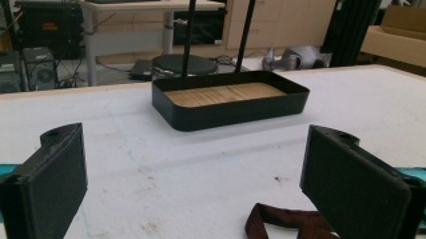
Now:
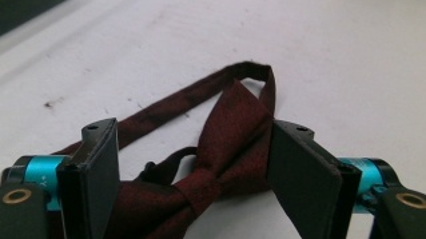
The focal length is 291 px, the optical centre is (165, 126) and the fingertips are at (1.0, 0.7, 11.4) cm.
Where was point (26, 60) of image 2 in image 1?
[263, 144]
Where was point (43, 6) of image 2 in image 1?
[279, 113]
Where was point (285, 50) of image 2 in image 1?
out of view
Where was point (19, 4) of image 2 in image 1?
[266, 108]
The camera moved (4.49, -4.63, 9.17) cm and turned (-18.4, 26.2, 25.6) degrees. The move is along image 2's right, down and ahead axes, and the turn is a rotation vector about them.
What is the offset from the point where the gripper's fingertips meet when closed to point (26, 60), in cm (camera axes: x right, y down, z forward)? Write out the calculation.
Same point in image 1: (263, 144)
Lens distortion: small
Without the rotation = (263, 144) rotated by (18.4, -26.2, -25.6) degrees = (107, 36)
Shift in x = 107 - 26 = 81 px
Pixels from centre = 107 - 165 = -58 px
Depth = (focal length * move right - pixels from centre * move ahead) / shift = (291 * 4.49 - (-58) * 9.17) / 81 = (1306.59 - (-531.86)) / 81 = 1838.45 / 81 = 22.7 cm
Right of the camera: about -11.0 cm
Down from the camera: about -5.2 cm
From the fingertips = (right, down, depth) - fingertips = (-11.0, -5.2, 22.7) - (1.0, 0.7, 11.4) = (-12.0, -5.9, 11.3) cm
If I closed now, would that point be between the fingertips? no
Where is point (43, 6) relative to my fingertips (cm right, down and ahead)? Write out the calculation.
Same point in image 1: (279, 113)
Lens distortion: small
Without the rotation = (279, 113) rotated by (18.4, -26.2, -25.6) degrees = (109, -1)
Shift in x = 109 - 43 = 66 px
Pixels from centre = 109 - 165 = -56 px
Depth = (focal length * move right - pixels from centre * move ahead) / shift = (291 * 4.49 - (-56) * 9.17) / 66 = (1306.59 - (-513.52)) / 66 = 1820.11 / 66 = 27.6 cm
Right of the camera: about -11.7 cm
Down from the camera: about -11.6 cm
From the fingertips = (right, down, depth) - fingertips = (-11.7, -11.6, 27.6) - (1.0, 0.7, 11.4) = (-12.7, -12.3, 16.2) cm
If I closed now, would that point be between the fingertips? no
